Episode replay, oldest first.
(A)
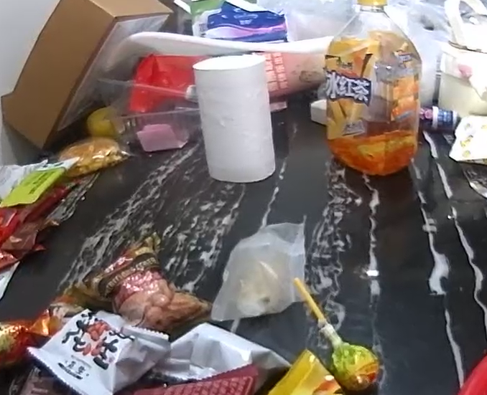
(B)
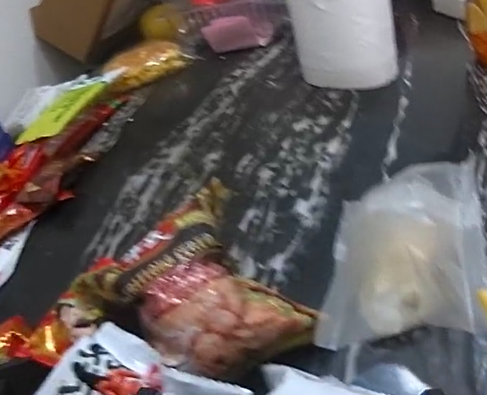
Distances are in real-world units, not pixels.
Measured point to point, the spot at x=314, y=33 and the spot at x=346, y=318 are two hundred twenty-two millimetres apart.
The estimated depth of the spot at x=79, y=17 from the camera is four hundred sixty-two millimetres.
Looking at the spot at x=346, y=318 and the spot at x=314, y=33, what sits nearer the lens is the spot at x=346, y=318.
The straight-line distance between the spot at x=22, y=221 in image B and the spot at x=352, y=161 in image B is two hundred thirty-four millimetres.
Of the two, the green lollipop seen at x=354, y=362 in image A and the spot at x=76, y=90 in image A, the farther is the spot at x=76, y=90 in image A.
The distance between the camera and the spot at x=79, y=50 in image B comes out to four hundred ninety-two millimetres.
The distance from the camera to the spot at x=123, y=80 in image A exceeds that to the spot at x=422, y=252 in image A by three hundred two millimetres.
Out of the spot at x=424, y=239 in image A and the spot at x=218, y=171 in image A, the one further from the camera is the spot at x=218, y=171 in image A.
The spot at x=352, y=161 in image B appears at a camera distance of two hundred fifty-five millimetres.
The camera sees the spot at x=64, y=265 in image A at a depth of three hundred ninety-one millimetres.
